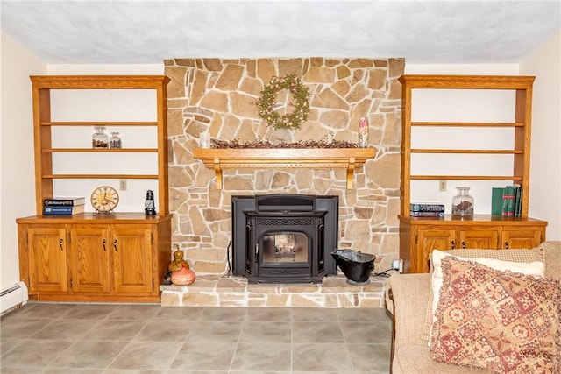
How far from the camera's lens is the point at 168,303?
3.58 meters

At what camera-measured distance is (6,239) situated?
3473 millimetres

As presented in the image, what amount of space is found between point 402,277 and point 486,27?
245 cm

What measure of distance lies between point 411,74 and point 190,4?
241 centimetres

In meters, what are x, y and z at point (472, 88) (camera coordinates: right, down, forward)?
(1.92, -0.99, 3.76)

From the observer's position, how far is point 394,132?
4.01 metres

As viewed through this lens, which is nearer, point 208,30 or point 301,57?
point 208,30

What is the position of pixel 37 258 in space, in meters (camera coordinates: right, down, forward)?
(-2.34, 0.69, 3.61)

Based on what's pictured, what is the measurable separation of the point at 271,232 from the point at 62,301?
215cm

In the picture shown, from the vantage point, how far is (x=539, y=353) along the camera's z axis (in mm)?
1565

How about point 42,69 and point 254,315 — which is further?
point 42,69

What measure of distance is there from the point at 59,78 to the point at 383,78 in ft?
10.9

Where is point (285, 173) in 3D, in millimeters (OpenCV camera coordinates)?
(52, -142, 4047)

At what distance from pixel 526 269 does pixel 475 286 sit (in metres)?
0.33

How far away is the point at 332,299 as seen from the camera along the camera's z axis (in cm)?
358

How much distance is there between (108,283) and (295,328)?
187 centimetres

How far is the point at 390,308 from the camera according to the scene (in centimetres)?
213

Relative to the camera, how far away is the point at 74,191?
4137 millimetres

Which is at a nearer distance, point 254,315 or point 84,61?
point 254,315

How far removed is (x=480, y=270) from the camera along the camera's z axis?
68.6 inches

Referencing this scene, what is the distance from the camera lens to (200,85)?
402 centimetres
